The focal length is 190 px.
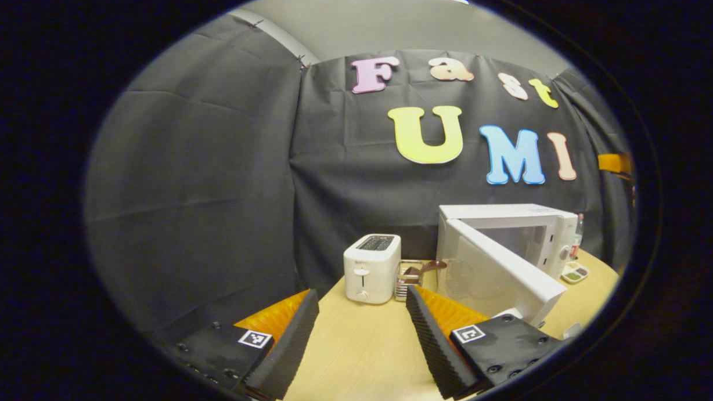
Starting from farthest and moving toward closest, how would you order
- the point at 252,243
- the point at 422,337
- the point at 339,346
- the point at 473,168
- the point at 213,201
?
the point at 473,168
the point at 252,243
the point at 213,201
the point at 339,346
the point at 422,337

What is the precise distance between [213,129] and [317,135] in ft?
1.678

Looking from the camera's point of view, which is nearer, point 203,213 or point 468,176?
point 203,213

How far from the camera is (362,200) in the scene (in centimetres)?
79.9

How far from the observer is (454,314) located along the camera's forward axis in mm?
82

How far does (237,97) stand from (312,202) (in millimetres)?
671

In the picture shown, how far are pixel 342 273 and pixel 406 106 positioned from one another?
993mm

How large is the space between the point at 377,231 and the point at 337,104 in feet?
2.538

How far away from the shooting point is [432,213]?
738 mm

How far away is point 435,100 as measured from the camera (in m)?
0.760

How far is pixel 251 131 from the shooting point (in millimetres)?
641

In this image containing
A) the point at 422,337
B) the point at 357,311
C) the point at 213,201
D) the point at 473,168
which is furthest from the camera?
the point at 473,168

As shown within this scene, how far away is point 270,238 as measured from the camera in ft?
2.291

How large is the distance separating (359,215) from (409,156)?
14.46 inches

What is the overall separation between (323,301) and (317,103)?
1056mm

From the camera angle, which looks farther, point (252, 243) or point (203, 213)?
point (252, 243)

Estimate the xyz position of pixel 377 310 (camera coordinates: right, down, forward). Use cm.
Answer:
(5.8, 34.4, 42.5)

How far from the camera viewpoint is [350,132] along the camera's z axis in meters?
0.840

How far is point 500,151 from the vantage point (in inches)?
25.99

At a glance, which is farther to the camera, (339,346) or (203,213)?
(203,213)

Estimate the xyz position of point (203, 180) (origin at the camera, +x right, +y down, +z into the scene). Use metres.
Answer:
(-0.501, -0.079, 0.452)

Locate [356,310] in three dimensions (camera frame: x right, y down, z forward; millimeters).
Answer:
(-1, 346, 433)

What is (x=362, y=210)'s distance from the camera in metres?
0.800
